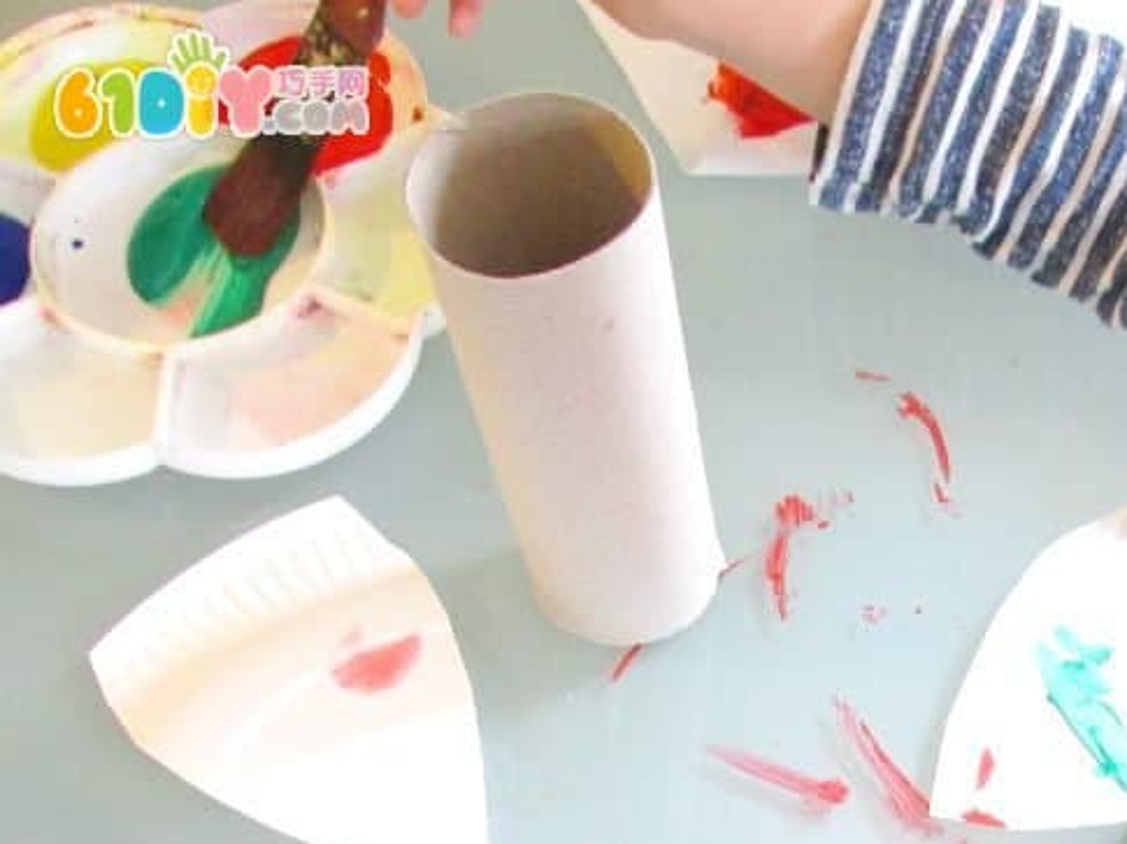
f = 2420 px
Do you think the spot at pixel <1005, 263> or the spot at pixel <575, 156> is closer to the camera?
the spot at pixel <575, 156>
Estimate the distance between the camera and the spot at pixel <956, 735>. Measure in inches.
approximately 19.9in
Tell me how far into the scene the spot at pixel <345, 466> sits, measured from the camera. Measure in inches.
approximately 22.0in
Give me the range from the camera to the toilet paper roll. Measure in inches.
approximately 17.9in
